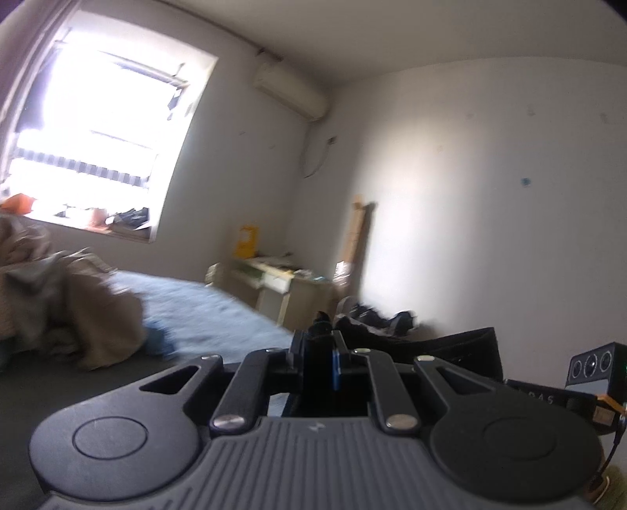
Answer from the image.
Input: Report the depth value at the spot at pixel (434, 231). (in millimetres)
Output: about 1907 mm
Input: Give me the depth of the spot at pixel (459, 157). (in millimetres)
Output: about 1872 mm
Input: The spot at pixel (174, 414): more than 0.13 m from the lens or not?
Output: no
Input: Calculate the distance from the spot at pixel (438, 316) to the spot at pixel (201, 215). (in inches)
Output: about 84 in
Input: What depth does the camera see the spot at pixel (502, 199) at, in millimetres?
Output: about 1593 mm
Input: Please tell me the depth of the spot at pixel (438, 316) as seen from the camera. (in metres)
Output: about 1.74 m
